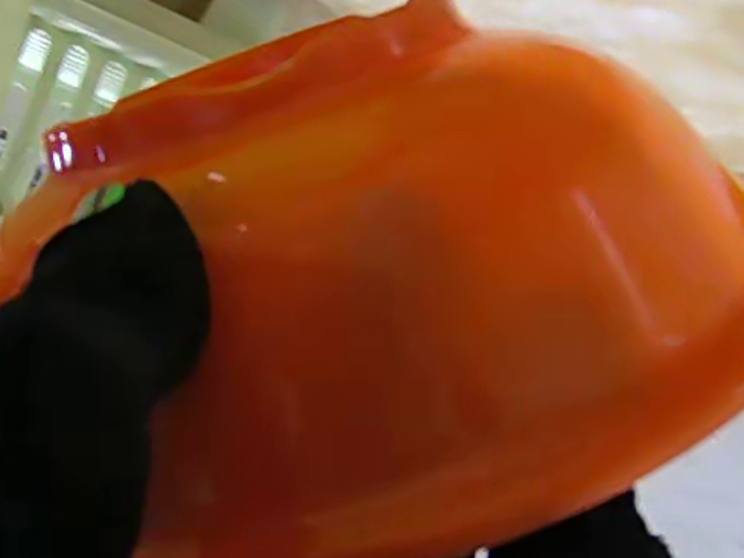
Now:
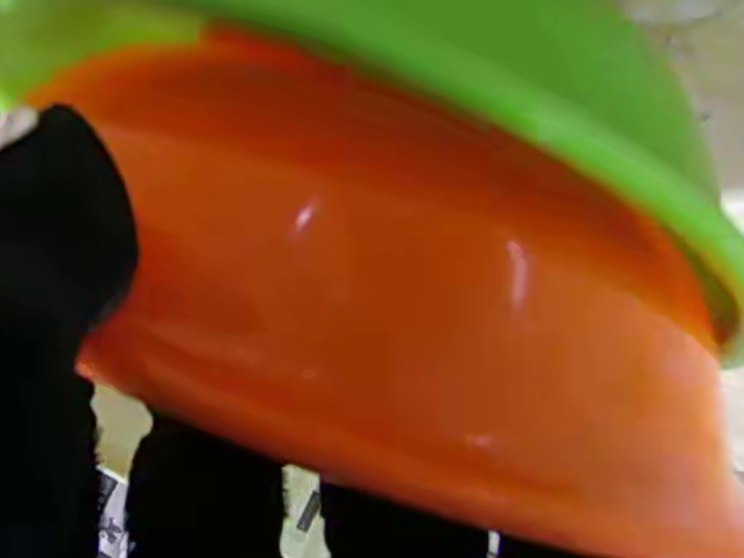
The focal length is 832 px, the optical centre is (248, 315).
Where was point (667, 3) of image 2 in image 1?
out of view
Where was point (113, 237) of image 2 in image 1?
on the gripper
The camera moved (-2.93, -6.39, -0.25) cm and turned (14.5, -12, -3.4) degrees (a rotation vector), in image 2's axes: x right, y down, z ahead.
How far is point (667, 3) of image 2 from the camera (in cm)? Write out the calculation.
Match in image 1: out of view, so can't triangulate
Estimated depth ≈ 15.9 cm
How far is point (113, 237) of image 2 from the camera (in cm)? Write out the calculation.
Match in image 1: it moves with the camera, so can't triangulate
Estimated depth ≈ 9.1 cm
